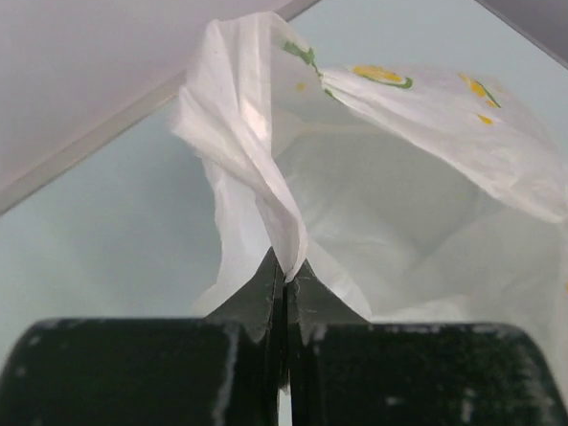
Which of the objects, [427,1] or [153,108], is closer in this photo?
[153,108]

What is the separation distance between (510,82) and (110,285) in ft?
1.944

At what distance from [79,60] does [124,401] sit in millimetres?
410

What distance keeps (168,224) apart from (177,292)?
75 millimetres

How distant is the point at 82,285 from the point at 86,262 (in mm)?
24

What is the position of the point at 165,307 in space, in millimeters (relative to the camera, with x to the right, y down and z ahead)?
(-118, 94, 372)

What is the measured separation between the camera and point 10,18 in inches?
11.41

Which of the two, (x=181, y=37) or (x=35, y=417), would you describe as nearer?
(x=35, y=417)

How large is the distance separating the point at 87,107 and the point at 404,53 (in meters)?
0.426

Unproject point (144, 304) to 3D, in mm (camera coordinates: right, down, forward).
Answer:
(-138, 91, 372)

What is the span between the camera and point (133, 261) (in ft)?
1.273

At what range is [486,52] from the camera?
556 mm

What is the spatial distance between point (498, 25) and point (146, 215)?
602 mm

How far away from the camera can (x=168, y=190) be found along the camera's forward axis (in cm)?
42.0

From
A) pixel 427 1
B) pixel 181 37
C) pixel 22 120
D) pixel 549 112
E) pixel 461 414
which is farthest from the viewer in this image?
pixel 427 1

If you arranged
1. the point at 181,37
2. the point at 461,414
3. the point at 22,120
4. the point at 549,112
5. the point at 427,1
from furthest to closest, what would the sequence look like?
the point at 427,1
the point at 549,112
the point at 181,37
the point at 22,120
the point at 461,414

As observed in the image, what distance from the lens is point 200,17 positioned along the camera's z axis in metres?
0.438

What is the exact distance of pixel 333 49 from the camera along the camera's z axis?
20.63 inches

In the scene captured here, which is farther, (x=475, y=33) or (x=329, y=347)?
(x=475, y=33)

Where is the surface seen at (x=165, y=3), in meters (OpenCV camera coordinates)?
(-0.124, -0.219, 0.387)

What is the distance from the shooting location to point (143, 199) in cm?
41.4

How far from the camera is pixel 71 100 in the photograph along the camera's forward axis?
38.4 cm

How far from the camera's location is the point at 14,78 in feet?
1.064
